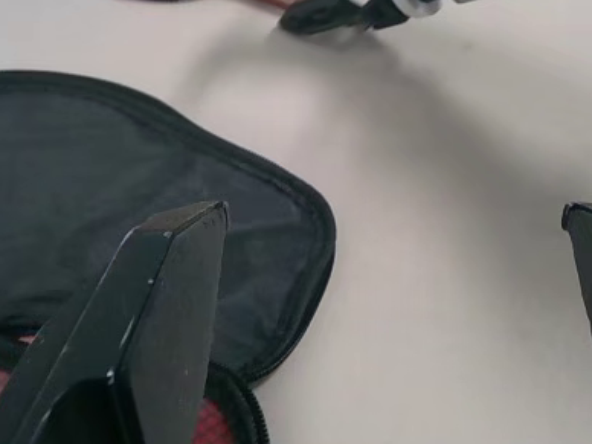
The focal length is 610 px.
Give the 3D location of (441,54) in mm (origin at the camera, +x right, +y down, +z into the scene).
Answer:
(107, -123, 425)

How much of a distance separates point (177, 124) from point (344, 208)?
11.4cm

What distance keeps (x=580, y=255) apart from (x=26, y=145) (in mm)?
315

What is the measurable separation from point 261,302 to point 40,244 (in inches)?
4.30

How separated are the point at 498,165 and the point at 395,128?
6.6 cm

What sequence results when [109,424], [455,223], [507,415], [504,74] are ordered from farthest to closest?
[504,74]
[455,223]
[507,415]
[109,424]

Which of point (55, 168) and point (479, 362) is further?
point (55, 168)

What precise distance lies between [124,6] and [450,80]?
0.278 metres

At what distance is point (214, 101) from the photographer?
390 mm

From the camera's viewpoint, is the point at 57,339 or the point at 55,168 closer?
the point at 57,339

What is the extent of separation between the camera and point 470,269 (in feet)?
0.909

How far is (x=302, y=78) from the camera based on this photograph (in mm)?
408

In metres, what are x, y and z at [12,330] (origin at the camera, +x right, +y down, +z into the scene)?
(-0.111, 0.042, 0.253)

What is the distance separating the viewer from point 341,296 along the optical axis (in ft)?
0.881

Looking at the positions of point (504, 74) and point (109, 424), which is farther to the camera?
point (504, 74)

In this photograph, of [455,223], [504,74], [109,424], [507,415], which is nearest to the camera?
[109,424]

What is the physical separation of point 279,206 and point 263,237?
0.88 inches

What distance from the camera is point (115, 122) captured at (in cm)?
35.7

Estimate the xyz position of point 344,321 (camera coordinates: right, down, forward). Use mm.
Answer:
(21, 42, 259)

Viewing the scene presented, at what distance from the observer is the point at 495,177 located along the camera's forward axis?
324 mm

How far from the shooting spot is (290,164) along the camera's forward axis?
0.340 m

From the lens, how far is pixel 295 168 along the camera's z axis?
0.337 m

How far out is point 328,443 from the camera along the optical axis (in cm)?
22.1
